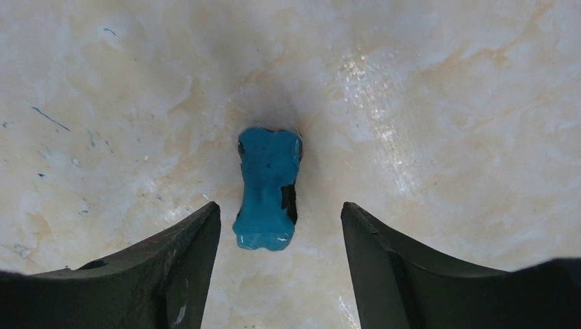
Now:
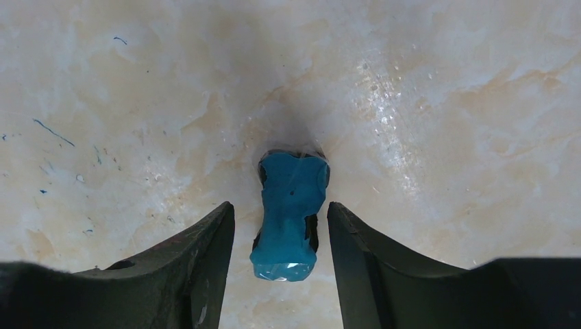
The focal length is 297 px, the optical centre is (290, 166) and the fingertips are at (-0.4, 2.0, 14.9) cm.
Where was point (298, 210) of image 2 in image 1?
[274, 181]
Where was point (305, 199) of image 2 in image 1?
[281, 171]
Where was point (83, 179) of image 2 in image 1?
[78, 162]
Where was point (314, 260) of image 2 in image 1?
[292, 230]
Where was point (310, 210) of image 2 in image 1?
[285, 180]
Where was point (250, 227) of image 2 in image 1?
[234, 203]
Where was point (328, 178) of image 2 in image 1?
[301, 151]
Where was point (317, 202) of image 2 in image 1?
[292, 173]
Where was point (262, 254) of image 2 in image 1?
[243, 224]
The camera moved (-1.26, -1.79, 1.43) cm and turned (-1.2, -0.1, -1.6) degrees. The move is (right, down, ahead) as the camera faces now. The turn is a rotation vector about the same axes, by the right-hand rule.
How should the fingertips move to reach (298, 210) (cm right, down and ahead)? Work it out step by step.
Same point in image 1: (274, 181)
Lens distortion: small
Without the rotation = (274, 181) rotated by (1.2, 0.1, 1.6) degrees = (274, 174)
Parallax in y = 174 - 210 = -36 px
Pixels from centre = 174 - 166 = 8 px
Depth = (focal length * move down - pixels from centre * move ahead) / parallax = (297 * (-1.79) - 8 * 1.43) / (-36) = (-531.63 - 11.44) / (-36) = -543.07 / (-36) = 15.1 cm
Right of the camera = (x - centre x) * depth / focal length = (298 - 290) * 15.1 / 297 = 0.4 cm
Down from the camera = (y - centre y) * depth / focal length = (210 - 166) * 15.1 / 297 = 2.2 cm
From the fingertips = (right, down, depth) - fingertips = (0.4, 2.2, 15.1) - (-0.4, 2.0, 14.9) = (0.8, 0.2, 0.2) cm
Between the fingers? yes
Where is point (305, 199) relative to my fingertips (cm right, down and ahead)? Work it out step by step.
Same point in image 1: (281, 171)
Lens distortion: small
Without the rotation = (281, 171) rotated by (1.2, 0.1, 1.6) degrees = (281, 165)
Parallax in y = 165 - 199 = -34 px
Pixels from centre = 165 - 166 = -1 px
Depth = (focal length * move down - pixels from centre * move ahead) / parallax = (297 * (-1.79) - (-1) * 1.43) / (-34) = (-531.63 - (-1.43)) / (-34) = -530.2 / (-34) = 15.6 cm
Right of the camera = (x - centre x) * depth / focal length = (305 - 290) * 15.6 / 297 = 0.8 cm
Down from the camera = (y - centre y) * depth / focal length = (199 - 166) * 15.6 / 297 = 1.7 cm
From the fingertips = (right, down, depth) - fingertips = (0.8, 1.7, 15.6) - (-0.4, 2.0, 14.9) = (1.2, -0.3, 0.7) cm
Between the fingers? maybe
